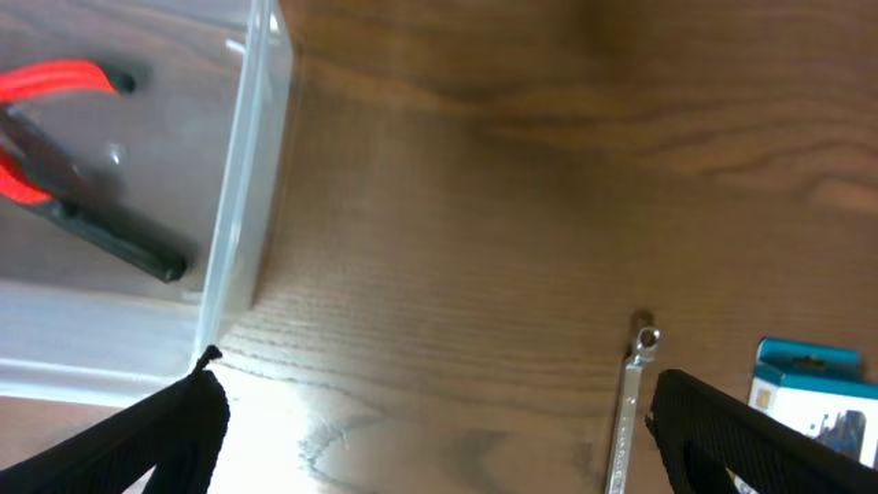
I'm trying to aim at the pliers — tell me the sideways and up/down shift. Answer in cm.
21.2 left; 0.1 up
Distance of the container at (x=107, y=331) from the gripper fingertips? Answer in cm. Leave out the unit.
23.7
How far are you from the dark tool handle at (x=151, y=255)? Measure from the fingertips. Answer in cm. Leave out the unit.
20.7
What's the along-axis gap between the gripper tips and the pliers? Answer in cm. Leave out the unit.
15.6
